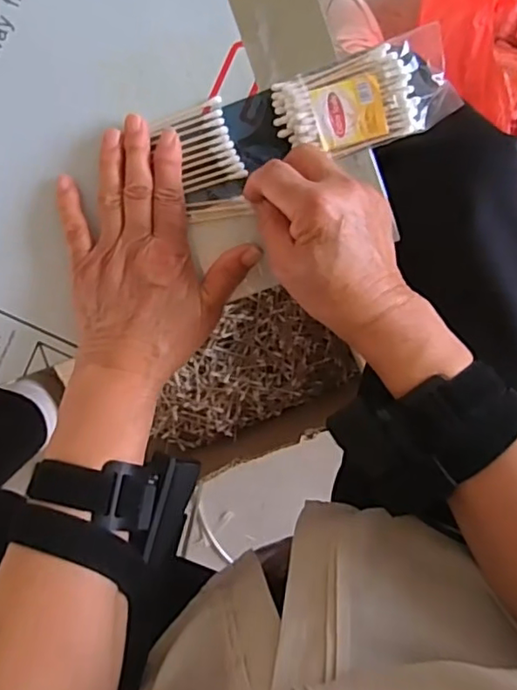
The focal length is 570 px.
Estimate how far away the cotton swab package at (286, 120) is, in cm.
37.7
